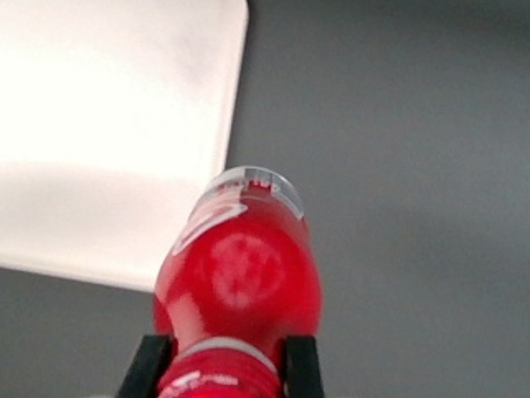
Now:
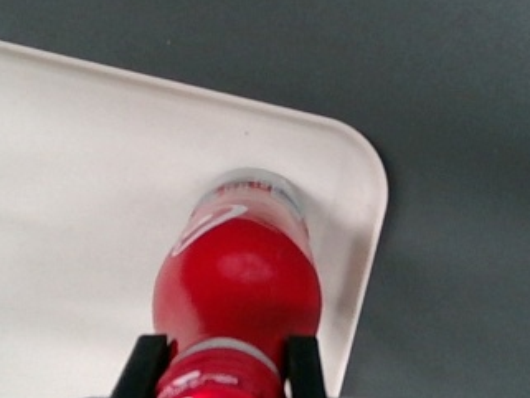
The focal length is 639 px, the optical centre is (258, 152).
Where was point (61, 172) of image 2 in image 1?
[53, 21]
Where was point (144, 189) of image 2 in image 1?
[103, 27]
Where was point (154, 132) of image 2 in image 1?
out of view
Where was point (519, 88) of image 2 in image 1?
out of view
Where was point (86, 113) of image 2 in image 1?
out of view
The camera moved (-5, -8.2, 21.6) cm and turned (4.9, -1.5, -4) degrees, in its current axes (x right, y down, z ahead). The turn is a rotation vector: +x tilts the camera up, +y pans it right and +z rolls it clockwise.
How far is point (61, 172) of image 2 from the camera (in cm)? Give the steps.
Same point in image 1: (53, 21)
Lens distortion: small
With the camera's turn undone = (53, 21) rotated by (-4.9, 1.5, 4) degrees = (82, 65)
Shift in y = 65 - 172 = -107 px
Pixels from centre = 65 - 152 = -87 px
Depth = (focal length · move down - pixels from centre · move ahead) / shift = (639 · (-8.2) - (-87) · 21.6) / (-107) = (-5239.8 - (-1879.2)) / (-107) = -3360.6 / (-107) = 31.4 cm
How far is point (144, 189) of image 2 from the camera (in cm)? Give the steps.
Same point in image 1: (103, 27)
Lens distortion: small
With the camera's turn undone = (103, 27) rotated by (-4.9, 1.5, 4) degrees = (130, 74)
Shift in y = 74 - 189 = -115 px
Pixels from centre = 74 - 152 = -78 px
Depth = (focal length · move down - pixels from centre · move ahead) / shift = (639 · (-8.2) - (-78) · 21.6) / (-115) = (-5239.8 - (-1684.8)) / (-115) = -3555 / (-115) = 30.9 cm
